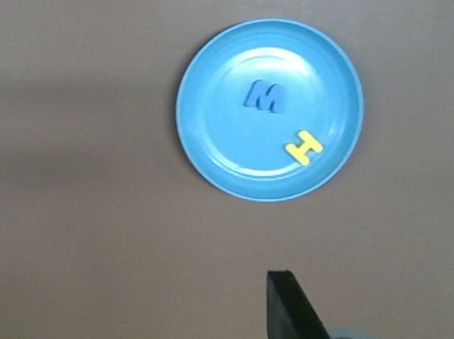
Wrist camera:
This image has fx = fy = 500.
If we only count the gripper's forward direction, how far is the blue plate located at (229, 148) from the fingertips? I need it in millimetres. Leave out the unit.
385
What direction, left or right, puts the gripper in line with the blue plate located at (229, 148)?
right
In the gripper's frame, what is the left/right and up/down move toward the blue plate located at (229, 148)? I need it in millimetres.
right: 97, down: 40
